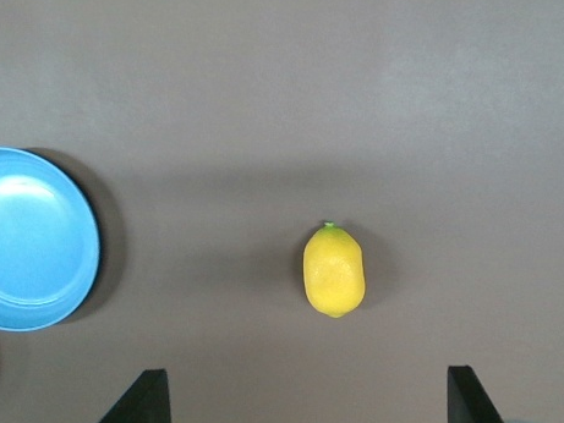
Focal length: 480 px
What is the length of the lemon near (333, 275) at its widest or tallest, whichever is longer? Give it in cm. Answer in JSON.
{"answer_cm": 9.3}
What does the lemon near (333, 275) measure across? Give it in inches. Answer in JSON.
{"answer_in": 2.2}
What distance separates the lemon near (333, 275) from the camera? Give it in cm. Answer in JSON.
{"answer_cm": 43.7}
